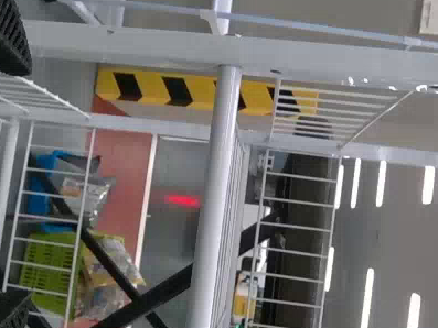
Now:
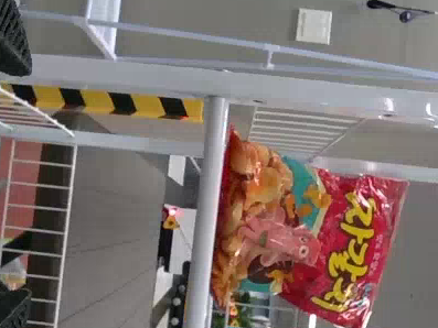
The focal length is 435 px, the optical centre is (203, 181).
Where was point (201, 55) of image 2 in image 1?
hidden
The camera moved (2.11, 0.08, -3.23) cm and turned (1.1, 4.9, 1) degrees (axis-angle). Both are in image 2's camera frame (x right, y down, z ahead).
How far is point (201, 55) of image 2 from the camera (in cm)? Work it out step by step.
In image 1: hidden, so can't triangulate
Depth by eye ≈ 152.2 cm
